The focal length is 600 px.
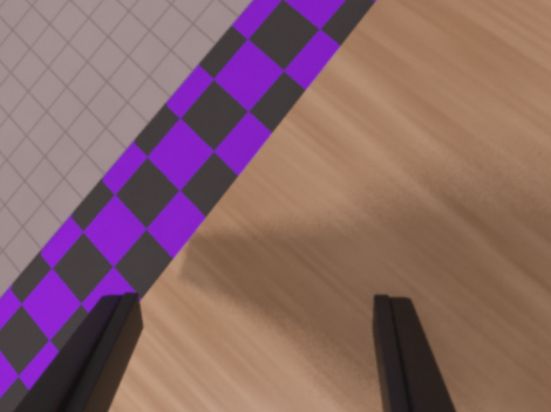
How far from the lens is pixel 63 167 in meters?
0.98

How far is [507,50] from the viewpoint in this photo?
10.1 centimetres

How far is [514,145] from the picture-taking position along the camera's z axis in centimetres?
9.9

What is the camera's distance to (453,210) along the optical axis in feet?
0.33

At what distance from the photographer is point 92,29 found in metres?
1.00

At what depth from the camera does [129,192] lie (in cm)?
12.3

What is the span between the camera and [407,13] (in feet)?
0.35

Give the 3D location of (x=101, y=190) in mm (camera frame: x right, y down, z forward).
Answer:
(-36, -3, 125)

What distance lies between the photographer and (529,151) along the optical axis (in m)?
0.10

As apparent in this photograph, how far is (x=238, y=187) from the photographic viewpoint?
0.11 metres

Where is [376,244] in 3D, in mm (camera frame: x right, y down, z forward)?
(18, 7, 104)
